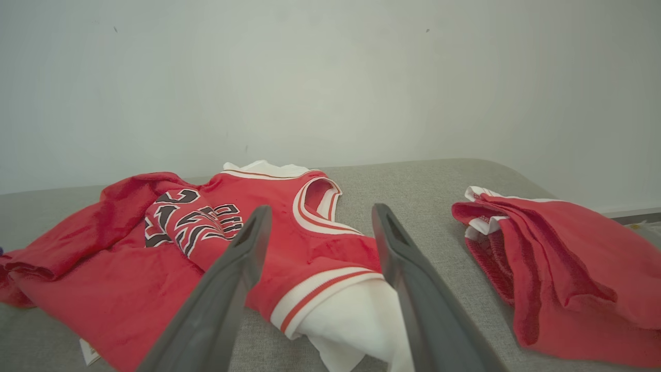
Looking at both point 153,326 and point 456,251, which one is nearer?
point 153,326

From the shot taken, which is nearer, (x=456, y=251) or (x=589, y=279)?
(x=589, y=279)

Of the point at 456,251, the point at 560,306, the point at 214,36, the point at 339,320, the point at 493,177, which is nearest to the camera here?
the point at 339,320

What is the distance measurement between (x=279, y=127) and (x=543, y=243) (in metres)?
0.482

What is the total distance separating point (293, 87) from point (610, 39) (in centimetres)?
63.3

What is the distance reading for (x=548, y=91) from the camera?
1.690 feet

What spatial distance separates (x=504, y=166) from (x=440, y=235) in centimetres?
28.4

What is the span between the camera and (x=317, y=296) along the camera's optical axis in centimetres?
13.4

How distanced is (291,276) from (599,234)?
25.6 centimetres

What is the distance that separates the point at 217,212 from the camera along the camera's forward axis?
295 millimetres

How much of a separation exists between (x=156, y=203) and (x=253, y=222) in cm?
21.5

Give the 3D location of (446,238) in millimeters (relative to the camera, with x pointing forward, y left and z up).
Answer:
(251, -114, -35)

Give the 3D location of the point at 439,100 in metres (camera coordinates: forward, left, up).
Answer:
(0.519, -0.221, 0.213)

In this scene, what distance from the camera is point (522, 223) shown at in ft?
0.592

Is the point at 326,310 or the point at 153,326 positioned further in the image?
the point at 153,326

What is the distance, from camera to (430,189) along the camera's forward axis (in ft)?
1.106

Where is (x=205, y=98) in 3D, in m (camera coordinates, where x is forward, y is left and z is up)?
(0.497, 0.252, 0.209)

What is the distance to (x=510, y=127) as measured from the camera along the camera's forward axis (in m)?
0.552

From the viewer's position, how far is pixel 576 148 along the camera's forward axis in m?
0.581

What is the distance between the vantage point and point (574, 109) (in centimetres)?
53.3

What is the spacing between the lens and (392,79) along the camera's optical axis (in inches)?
19.54

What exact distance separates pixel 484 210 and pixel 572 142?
0.576m

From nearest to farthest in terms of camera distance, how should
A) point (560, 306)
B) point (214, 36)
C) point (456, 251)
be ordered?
point (560, 306)
point (456, 251)
point (214, 36)
